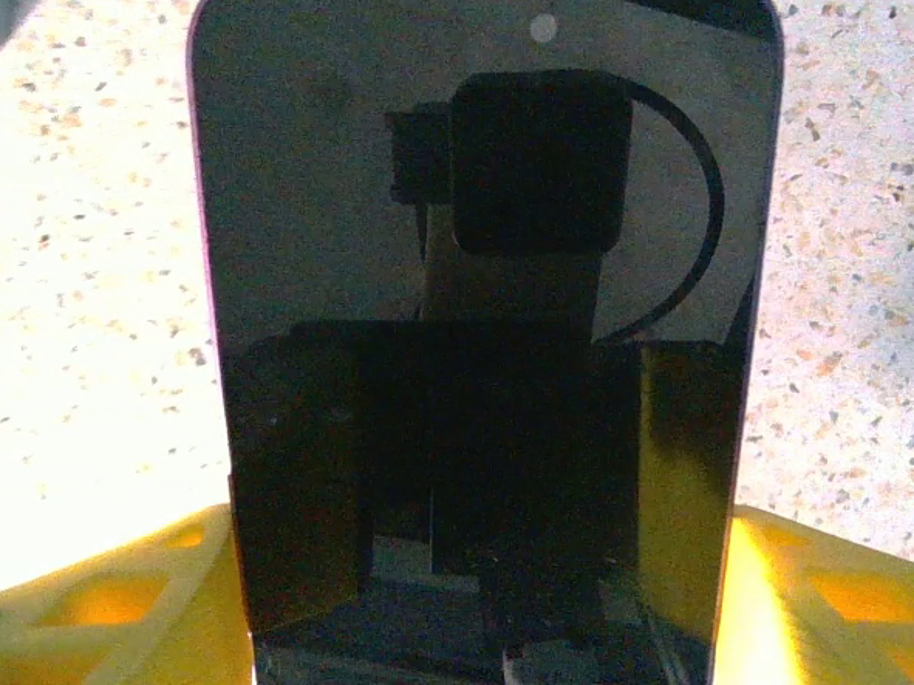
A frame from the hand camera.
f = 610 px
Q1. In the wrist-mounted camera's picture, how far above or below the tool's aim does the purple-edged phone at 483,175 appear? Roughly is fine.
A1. Moving 54 millimeters up aligns it.

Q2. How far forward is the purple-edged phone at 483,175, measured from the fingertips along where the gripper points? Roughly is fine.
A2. 11 millimeters along the approach axis.

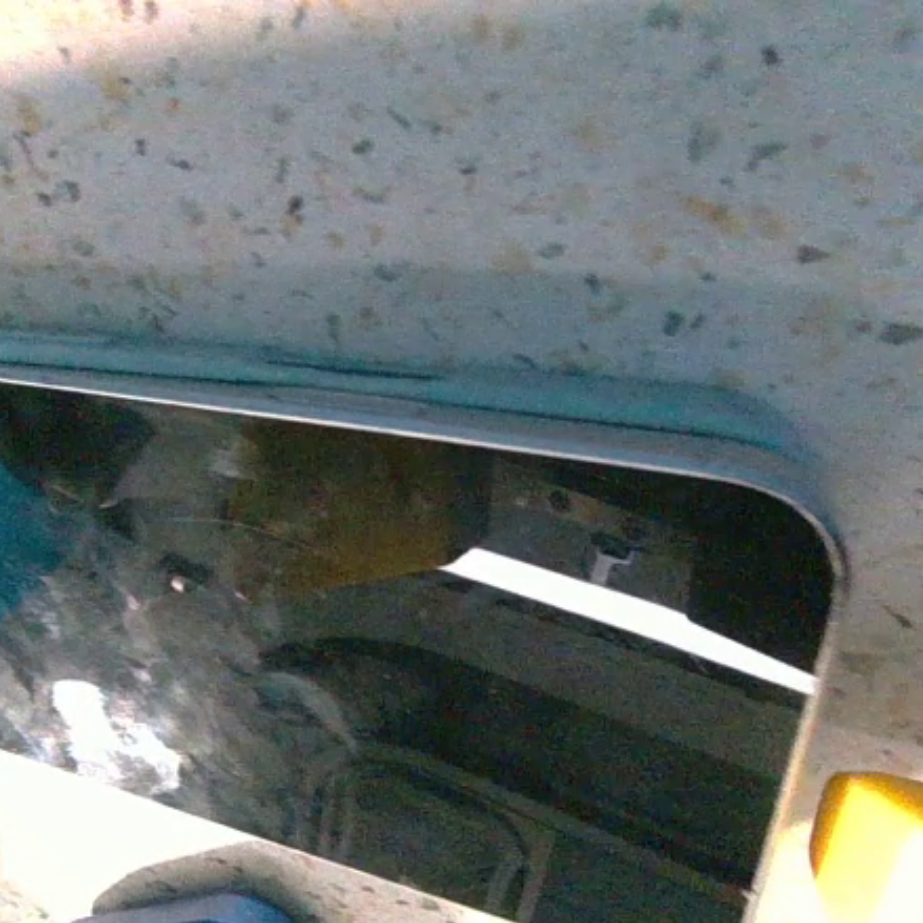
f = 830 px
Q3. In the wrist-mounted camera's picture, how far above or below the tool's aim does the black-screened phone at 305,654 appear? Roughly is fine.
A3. Moving 9 millimeters up aligns it.

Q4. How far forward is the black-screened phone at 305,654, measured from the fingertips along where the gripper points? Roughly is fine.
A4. 18 millimeters along the approach axis.

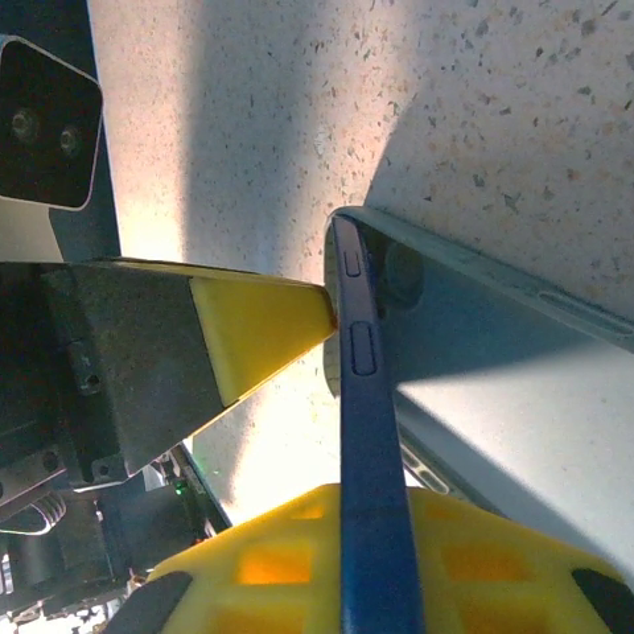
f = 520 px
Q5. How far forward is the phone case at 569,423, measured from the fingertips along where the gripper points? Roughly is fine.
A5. 25 millimeters along the approach axis.

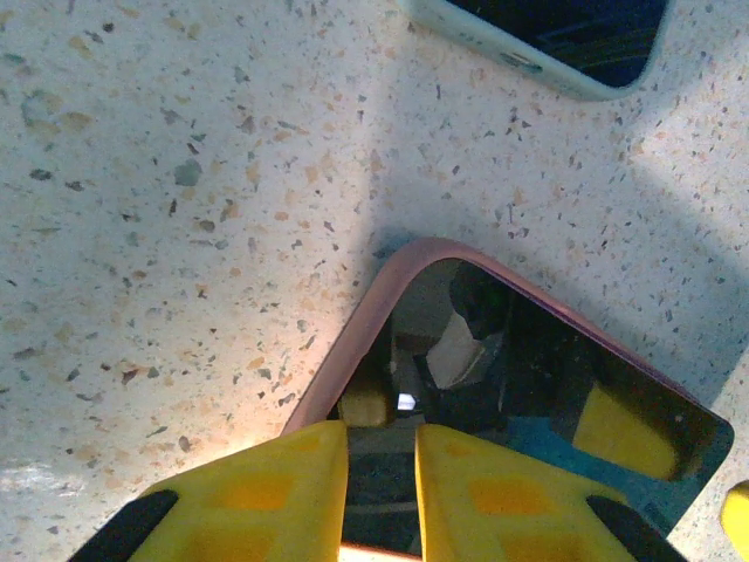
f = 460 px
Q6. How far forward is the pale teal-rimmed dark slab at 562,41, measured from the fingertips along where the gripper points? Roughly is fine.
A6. 46 millimeters along the approach axis.

